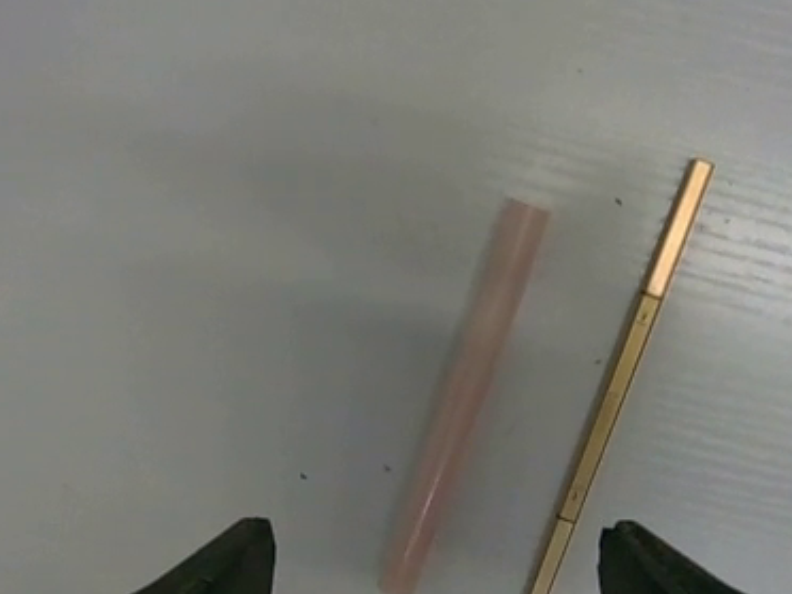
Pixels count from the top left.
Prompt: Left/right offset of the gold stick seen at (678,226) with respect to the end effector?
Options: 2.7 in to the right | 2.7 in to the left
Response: 2.7 in to the right

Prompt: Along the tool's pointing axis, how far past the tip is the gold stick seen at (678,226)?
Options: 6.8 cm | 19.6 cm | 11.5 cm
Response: 11.5 cm

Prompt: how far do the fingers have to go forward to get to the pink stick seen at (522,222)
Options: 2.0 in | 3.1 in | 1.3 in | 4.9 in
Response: 4.9 in

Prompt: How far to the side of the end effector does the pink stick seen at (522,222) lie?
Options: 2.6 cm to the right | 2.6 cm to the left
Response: 2.6 cm to the right

